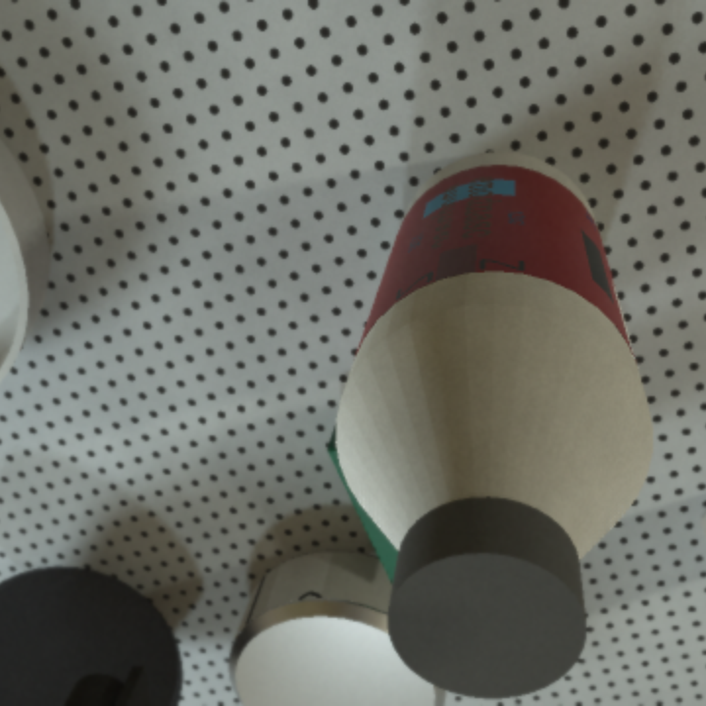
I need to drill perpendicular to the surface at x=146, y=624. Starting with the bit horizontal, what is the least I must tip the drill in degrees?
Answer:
0 degrees
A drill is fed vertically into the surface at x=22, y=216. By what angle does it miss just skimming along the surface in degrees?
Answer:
13 degrees
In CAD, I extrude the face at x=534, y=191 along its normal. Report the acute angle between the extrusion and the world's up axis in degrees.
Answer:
90 degrees
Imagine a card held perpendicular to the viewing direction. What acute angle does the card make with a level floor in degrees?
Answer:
30 degrees
